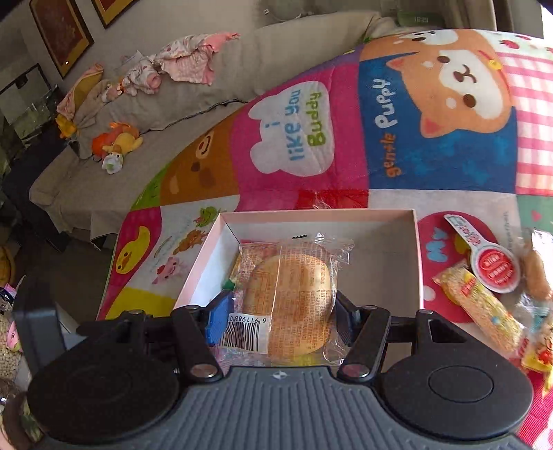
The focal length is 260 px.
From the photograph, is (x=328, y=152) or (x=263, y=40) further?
(x=263, y=40)

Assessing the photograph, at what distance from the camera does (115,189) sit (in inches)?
34.89

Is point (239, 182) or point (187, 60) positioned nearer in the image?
point (239, 182)

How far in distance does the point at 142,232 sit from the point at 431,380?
0.583 metres

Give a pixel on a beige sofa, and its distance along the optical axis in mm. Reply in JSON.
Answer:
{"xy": [172, 104], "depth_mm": 1064}

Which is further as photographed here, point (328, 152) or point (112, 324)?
point (328, 152)

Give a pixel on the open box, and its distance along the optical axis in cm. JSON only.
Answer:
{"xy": [380, 222], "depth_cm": 21.4}

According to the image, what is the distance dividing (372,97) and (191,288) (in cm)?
28.6

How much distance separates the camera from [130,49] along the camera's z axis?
3.489 feet

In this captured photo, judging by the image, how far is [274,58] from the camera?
779 millimetres

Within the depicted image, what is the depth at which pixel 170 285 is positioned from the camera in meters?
0.325

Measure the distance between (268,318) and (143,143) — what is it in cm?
132.7

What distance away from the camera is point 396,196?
0.287m

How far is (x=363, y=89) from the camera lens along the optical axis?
0.264m

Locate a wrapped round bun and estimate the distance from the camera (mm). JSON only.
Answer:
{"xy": [293, 305], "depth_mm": 121}

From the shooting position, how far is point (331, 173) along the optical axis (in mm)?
320

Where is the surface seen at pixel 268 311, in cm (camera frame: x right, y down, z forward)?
(-0.6, 3.8, 12.2)

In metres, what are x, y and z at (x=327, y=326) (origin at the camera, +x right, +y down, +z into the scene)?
(0.022, 0.044, 0.115)

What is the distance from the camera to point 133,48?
105.4 cm

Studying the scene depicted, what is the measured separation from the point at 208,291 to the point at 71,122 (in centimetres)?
211.8
